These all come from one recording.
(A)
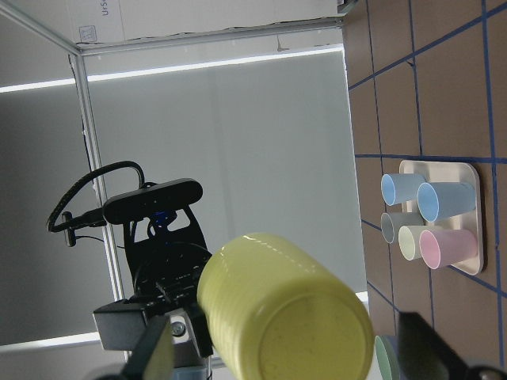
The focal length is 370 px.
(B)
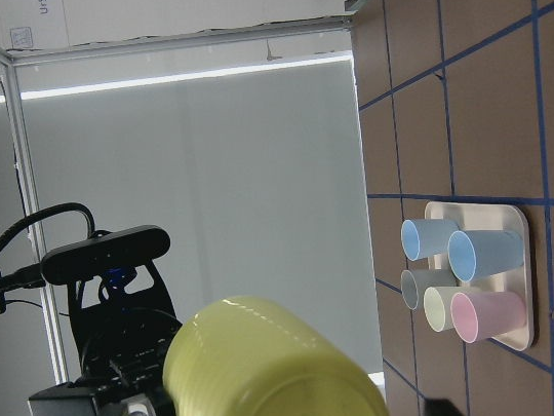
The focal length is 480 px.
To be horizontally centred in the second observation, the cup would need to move left.
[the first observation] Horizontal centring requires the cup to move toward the left.
